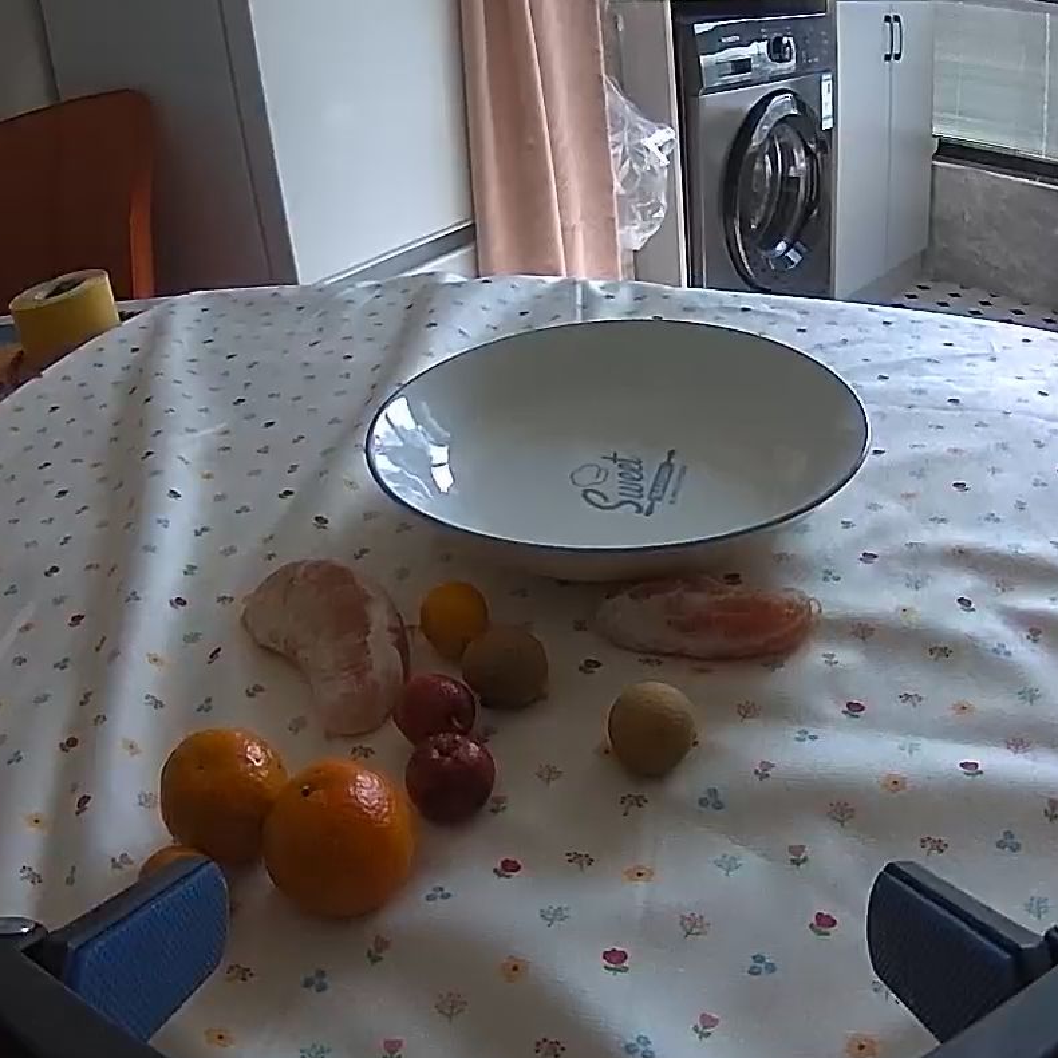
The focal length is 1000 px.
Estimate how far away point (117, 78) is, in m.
1.146
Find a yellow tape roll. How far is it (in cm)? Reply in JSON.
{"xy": [63, 312], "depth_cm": 64.0}
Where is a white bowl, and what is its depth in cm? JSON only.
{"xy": [599, 451], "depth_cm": 44.7}
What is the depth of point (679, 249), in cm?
173.9
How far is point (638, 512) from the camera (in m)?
0.403
